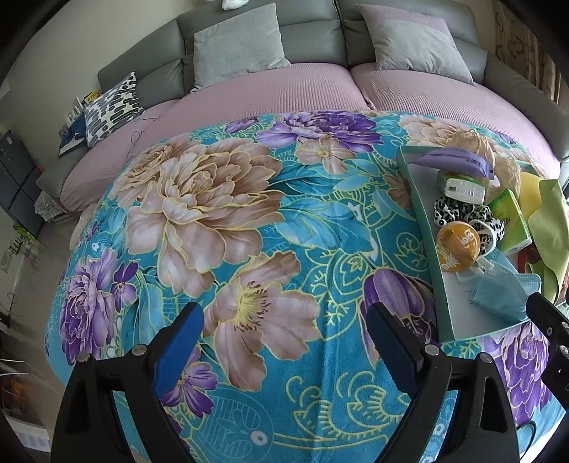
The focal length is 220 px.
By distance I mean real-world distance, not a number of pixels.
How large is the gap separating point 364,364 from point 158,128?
2.520ft

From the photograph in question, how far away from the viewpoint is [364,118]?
1.057ft

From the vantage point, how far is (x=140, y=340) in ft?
0.63

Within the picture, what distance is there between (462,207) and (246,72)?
0.81 m

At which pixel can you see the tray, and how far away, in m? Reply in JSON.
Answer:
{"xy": [423, 214], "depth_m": 0.178}

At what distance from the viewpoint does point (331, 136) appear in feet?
1.00

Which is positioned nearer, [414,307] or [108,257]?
[414,307]

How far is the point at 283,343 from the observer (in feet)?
0.57

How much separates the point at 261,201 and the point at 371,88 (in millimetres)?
513

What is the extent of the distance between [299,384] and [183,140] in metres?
0.48

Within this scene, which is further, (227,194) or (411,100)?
(411,100)

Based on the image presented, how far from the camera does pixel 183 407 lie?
0.492 ft

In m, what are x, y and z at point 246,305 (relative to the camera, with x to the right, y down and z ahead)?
(-0.034, 0.057, 0.197)

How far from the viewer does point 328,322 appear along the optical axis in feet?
0.57

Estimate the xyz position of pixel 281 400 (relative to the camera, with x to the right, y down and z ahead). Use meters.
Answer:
(-0.001, 0.126, 0.145)

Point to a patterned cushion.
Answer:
[110, 107]

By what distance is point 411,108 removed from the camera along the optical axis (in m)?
0.37

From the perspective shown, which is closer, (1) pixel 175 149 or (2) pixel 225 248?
(2) pixel 225 248

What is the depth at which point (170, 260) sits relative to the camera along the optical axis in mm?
245

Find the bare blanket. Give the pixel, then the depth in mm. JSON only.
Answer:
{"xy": [213, 214], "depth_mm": 266}
